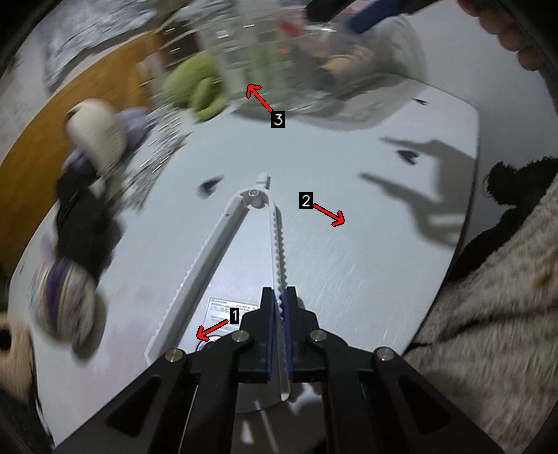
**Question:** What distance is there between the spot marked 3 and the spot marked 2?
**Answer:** Just about 0.253 m.

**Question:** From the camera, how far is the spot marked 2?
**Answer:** It's roughly 0.153 m from the lens.

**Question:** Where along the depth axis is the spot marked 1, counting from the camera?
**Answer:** Maybe 0.121 m.

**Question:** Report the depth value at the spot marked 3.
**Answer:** Somewhere near 0.258 m.

